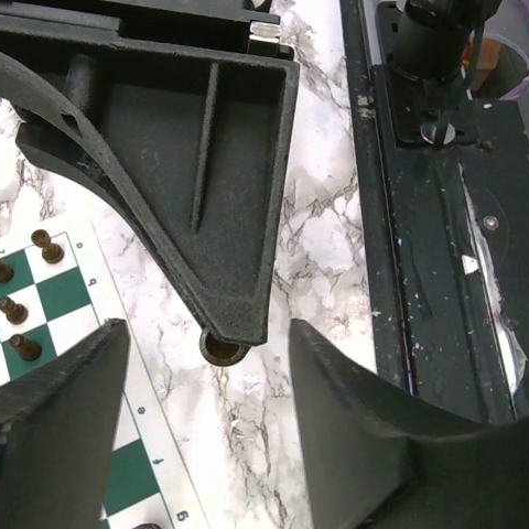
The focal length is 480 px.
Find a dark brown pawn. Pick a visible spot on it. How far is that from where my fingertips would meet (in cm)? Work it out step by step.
Where the fingertips would meet: at (206, 330), depth ≈ 14.9 cm
Dark brown pawn: at (52, 252), depth ≈ 38.6 cm
Forward = object depth - fingertip depth = 38.6 - 14.9 = 23.7 cm
Right of the fingertips ≈ -13.7 cm
Down from the fingertips ≈ -3.3 cm
Distance = sqrt(forward^2 + right^2 + down^2) = sqrt(23.7^2 + (-13.7)^2 + (-3.3)^2) = 27.6 cm
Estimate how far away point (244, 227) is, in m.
0.137
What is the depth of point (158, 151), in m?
0.141
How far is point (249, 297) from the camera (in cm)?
13.1
